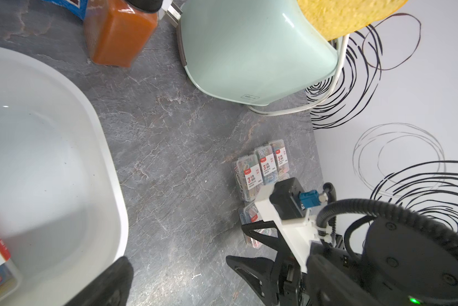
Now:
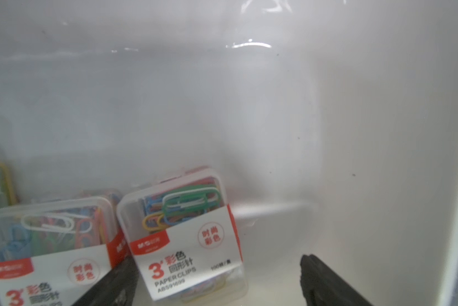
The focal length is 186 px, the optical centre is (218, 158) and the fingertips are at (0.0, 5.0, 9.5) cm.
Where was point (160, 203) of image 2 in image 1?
out of view
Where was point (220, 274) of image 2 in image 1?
out of view
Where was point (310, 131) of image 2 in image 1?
[70, 157]
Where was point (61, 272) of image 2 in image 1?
out of view
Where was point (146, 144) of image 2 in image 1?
out of view
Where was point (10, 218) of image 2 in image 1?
out of view
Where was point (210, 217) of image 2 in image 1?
out of view
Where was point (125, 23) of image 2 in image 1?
out of view
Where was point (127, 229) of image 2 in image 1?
out of view
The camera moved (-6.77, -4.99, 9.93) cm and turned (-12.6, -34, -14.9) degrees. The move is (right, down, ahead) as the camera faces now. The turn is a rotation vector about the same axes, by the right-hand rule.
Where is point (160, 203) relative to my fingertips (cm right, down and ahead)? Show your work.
Same point in image 1: out of view, so can't triangulate
Depth by eye ≈ 9.0 cm
Right of the camera ≈ -2.8 cm
Down from the camera ≈ 2.0 cm
Offset = (right, down, depth) − fingertips = (-2.8, 2.0, 9.0) − (0.0, 5.0, 9.5) = (-2.8, -3.0, -0.5) cm
Between the fingers? no
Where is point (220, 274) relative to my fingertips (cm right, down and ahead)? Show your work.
Same point in image 1: out of view, so can't triangulate
Depth by eye ≈ 9.7 cm
Right of the camera ≈ 0.1 cm
Down from the camera ≈ 5.6 cm
Offset = (right, down, depth) − fingertips = (0.1, 5.6, 9.7) − (0.0, 5.0, 9.5) = (0.1, 0.6, 0.2) cm
Between the fingers? yes
